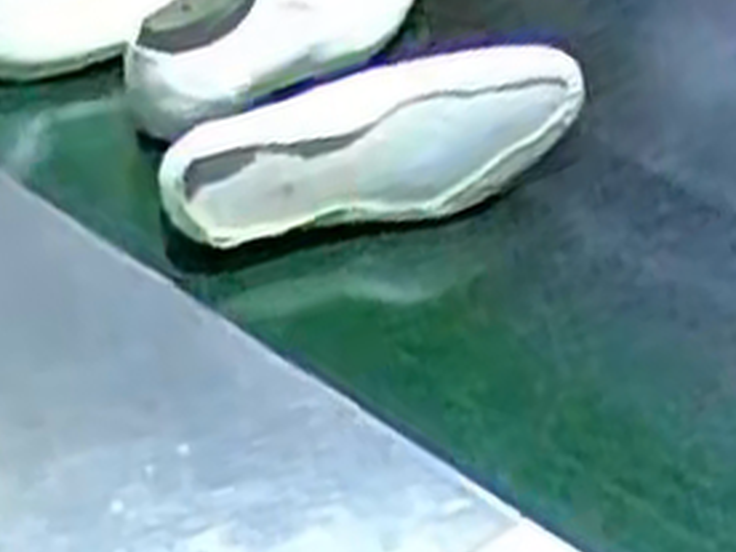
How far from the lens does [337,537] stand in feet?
2.995

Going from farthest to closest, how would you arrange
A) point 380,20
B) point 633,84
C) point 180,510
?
point 633,84, point 380,20, point 180,510

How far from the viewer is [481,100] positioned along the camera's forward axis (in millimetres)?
1171

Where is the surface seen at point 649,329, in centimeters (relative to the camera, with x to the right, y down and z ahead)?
(18.1, 3.4, 110.1)

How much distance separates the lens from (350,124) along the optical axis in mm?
1156

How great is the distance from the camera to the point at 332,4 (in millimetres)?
1352

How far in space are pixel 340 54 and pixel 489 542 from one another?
1.791 ft

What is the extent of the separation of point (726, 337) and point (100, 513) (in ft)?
1.379

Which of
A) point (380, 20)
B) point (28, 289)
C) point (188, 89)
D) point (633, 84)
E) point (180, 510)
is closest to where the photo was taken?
point (180, 510)

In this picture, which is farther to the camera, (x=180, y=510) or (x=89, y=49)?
(x=89, y=49)

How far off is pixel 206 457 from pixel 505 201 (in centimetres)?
32.9

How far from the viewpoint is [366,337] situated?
3.765ft

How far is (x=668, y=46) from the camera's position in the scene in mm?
1629

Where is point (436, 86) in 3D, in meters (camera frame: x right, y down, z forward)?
(0.046, -0.129, 1.167)

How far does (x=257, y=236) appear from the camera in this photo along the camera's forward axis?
1.134 meters

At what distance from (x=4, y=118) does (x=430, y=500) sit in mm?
532

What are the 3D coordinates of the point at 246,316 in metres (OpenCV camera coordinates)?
(-0.081, 0.027, 1.151)

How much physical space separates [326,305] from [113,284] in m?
0.143

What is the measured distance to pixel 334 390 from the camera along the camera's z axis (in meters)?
1.029

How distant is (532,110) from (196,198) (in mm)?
244

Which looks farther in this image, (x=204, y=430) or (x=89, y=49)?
(x=89, y=49)

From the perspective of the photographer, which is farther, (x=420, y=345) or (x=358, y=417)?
(x=420, y=345)

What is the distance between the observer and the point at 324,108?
45.44 inches
